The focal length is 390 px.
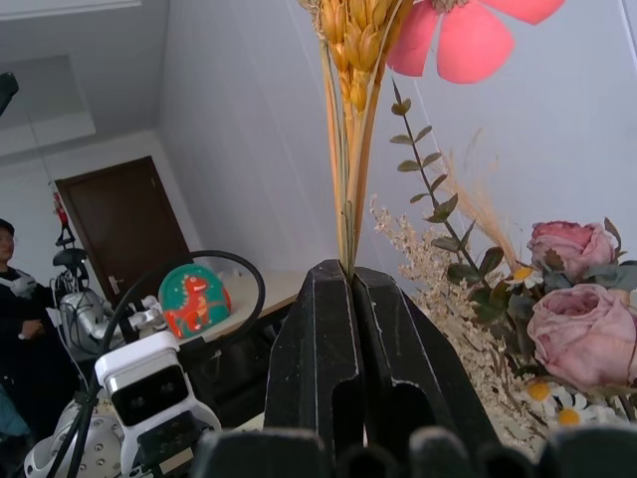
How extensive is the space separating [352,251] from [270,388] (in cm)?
3.6

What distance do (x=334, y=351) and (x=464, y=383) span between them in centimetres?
2.1

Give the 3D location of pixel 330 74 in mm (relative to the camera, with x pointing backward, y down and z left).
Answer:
(-88, -37, -4)

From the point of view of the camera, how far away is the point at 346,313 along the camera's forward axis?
0.232ft

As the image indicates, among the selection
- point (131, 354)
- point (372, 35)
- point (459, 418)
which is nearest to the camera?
point (459, 418)

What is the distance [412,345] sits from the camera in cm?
6.6

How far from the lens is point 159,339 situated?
23.7 centimetres

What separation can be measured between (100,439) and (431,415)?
0.298 meters

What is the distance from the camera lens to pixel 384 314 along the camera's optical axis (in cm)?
7.2

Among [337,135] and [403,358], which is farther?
[337,135]

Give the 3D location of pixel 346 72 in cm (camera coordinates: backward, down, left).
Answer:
(-8.5, -3.6, -0.7)

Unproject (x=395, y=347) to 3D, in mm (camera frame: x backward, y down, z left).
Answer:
(-65, 18, -13)

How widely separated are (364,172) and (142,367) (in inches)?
7.67

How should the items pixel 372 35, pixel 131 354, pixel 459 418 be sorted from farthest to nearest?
pixel 131 354, pixel 372 35, pixel 459 418

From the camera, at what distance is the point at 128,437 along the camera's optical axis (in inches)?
8.97

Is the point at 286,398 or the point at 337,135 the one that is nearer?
the point at 286,398

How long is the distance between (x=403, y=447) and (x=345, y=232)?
0.042 metres

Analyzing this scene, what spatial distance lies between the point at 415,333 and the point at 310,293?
0.021 m

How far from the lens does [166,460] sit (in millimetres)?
224

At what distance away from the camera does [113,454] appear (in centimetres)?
27.7

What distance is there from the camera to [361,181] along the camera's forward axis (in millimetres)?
84

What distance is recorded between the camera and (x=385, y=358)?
0.063 m

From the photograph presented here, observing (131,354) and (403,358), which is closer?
(403,358)
